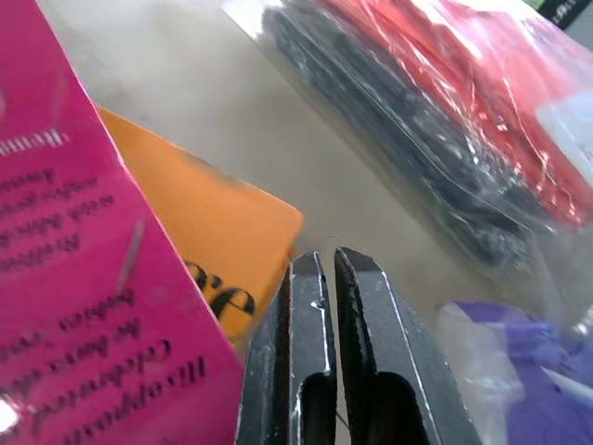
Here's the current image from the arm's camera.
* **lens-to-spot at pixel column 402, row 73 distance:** 0.189 metres
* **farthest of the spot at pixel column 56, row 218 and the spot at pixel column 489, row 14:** The spot at pixel column 489, row 14
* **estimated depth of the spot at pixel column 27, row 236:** 0.102 metres
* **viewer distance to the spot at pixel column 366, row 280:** 0.075 metres
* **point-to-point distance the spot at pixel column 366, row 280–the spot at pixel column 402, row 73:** 0.151 metres
